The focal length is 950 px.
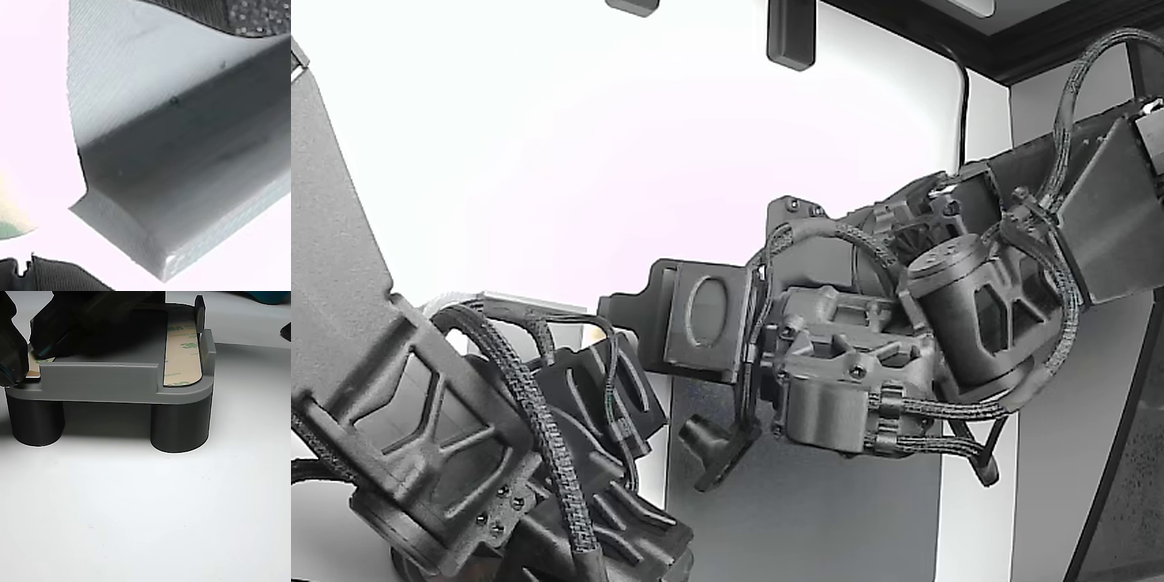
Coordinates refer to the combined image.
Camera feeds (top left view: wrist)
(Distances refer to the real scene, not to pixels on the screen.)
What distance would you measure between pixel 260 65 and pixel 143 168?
0.117 feet

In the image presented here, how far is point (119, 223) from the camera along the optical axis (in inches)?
5.07

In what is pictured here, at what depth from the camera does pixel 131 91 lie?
0.136m

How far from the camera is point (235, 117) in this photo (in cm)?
14.7

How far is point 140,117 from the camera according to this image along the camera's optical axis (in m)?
0.142

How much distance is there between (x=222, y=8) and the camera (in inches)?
3.11

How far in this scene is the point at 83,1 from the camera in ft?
0.384

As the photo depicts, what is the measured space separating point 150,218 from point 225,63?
3.8 cm

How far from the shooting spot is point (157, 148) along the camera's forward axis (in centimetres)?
13.8

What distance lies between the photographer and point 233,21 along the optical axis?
8.1cm

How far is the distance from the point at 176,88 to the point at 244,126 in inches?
0.48

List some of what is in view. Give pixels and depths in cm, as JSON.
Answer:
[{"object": "grey fixture", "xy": [257, 169], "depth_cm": 14.0}]

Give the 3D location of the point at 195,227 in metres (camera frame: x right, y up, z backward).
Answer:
(0.007, -0.011, -0.129)

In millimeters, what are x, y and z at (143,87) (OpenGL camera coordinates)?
(0, 8, -138)
